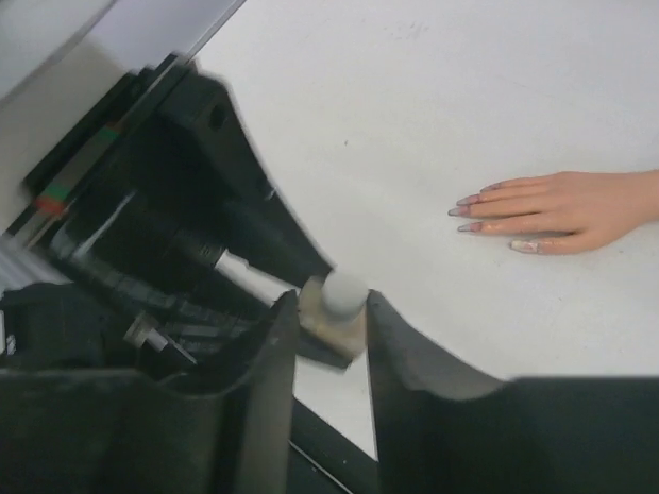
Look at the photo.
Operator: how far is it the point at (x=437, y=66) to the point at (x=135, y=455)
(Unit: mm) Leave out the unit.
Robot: 576
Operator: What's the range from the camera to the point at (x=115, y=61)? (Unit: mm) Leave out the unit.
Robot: 121
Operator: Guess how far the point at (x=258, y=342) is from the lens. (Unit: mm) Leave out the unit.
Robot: 96
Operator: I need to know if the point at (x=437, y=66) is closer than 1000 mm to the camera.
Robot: Yep.
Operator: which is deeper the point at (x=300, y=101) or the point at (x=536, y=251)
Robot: point at (x=300, y=101)
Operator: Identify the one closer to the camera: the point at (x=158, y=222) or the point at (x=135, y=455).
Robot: point at (x=135, y=455)
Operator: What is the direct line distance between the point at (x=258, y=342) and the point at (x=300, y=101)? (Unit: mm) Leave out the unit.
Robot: 502
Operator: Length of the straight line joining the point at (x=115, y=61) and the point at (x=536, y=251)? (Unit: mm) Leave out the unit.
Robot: 396
